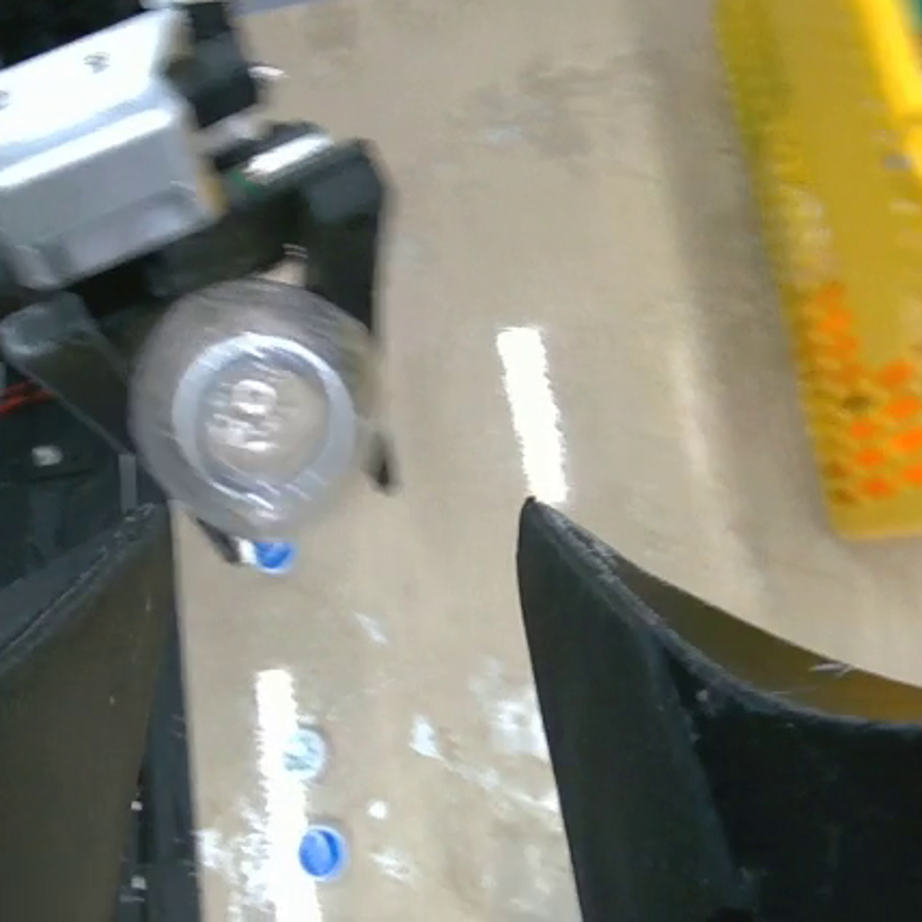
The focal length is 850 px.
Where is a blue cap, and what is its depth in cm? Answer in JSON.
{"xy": [322, 845], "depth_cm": 47.8}
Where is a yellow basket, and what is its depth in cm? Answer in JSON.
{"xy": [886, 255], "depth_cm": 36.8}
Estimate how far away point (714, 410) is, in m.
0.525
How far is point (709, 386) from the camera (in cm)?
53.0
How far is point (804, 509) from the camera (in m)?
0.500
